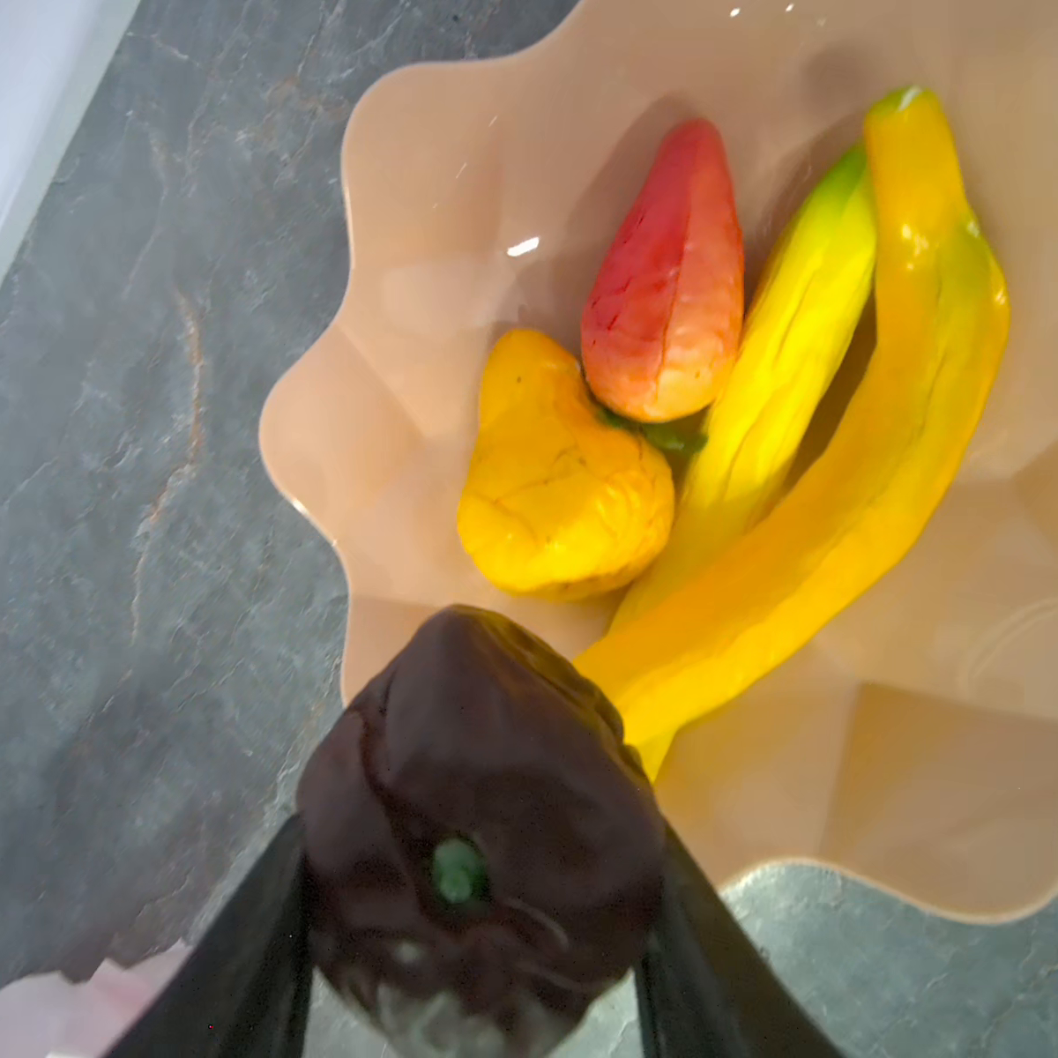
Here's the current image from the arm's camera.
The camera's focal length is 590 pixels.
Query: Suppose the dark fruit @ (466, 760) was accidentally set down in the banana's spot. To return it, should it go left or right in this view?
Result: left
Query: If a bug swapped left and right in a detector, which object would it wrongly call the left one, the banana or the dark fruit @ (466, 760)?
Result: the banana
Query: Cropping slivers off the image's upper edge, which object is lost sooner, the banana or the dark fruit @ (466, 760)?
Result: the banana
